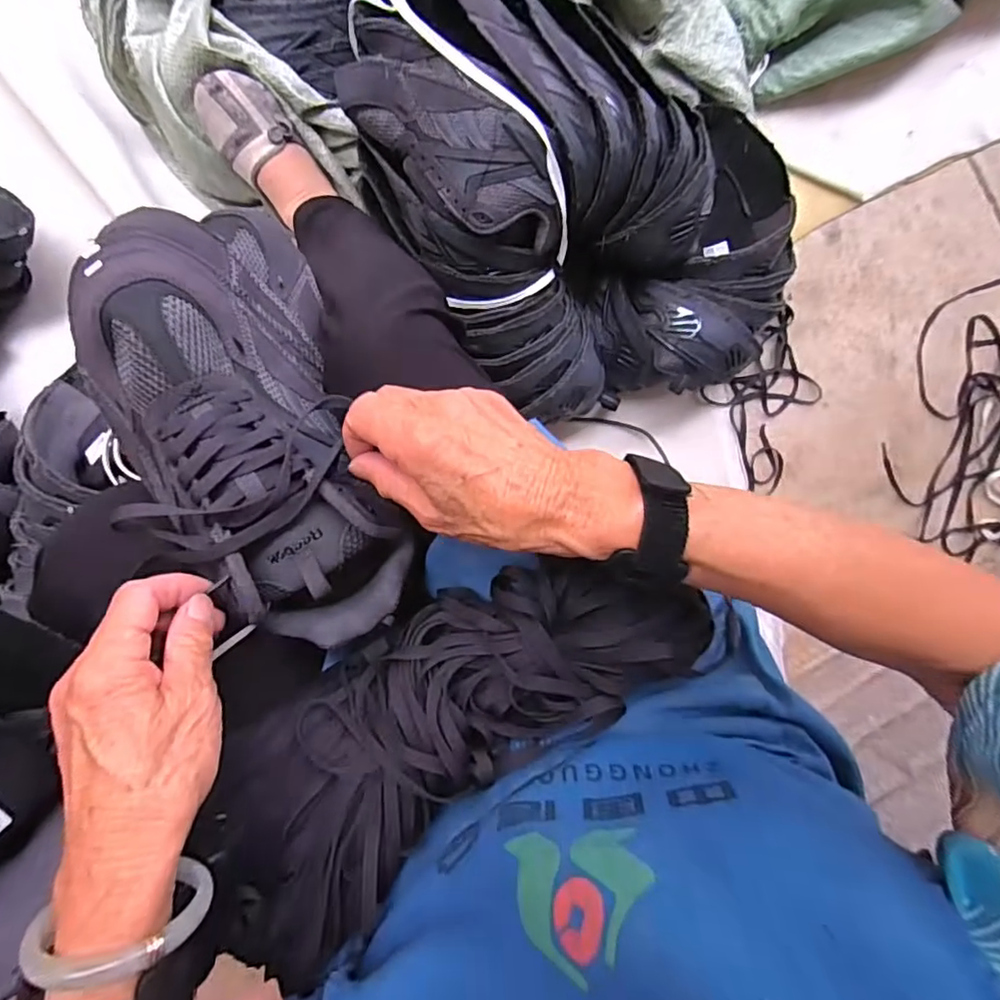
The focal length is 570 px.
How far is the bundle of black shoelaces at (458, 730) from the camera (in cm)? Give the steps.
Edge pixels: (239, 961), (686, 586)
Actual size ≈ 33.4 cm
Size in the image = √((686 - 239)² + (961 - 586)²) = 583 px
Distance = focal length × actual size / size in the image = 570 × 33.4 / 583 = 32.7 cm
